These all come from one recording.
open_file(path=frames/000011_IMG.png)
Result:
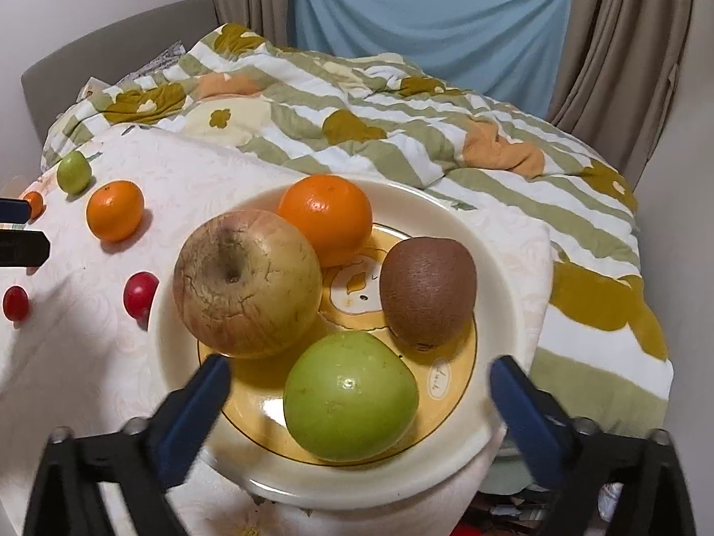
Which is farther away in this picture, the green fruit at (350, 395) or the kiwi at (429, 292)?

the kiwi

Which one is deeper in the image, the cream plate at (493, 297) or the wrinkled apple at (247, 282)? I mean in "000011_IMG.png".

the cream plate

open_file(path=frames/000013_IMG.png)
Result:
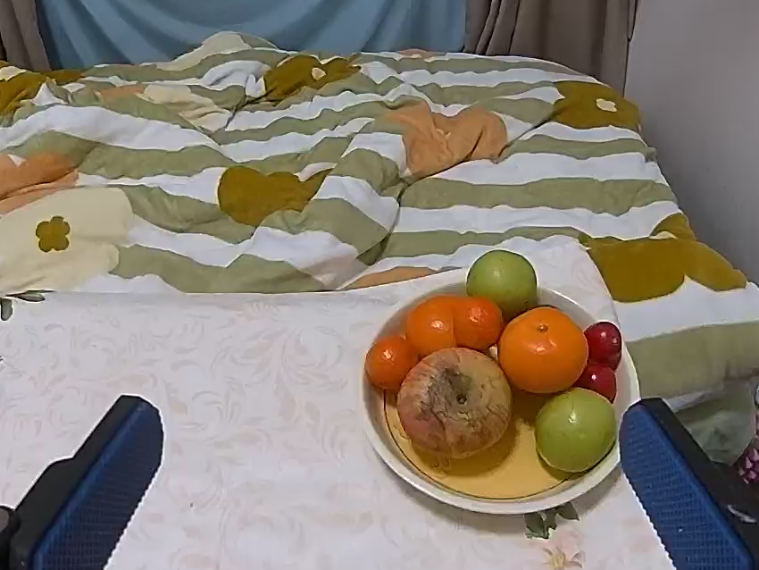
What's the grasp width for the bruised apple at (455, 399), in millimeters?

roughly 71 millimetres

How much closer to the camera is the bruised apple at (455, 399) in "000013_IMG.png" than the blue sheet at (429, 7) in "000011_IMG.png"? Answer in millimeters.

655 millimetres

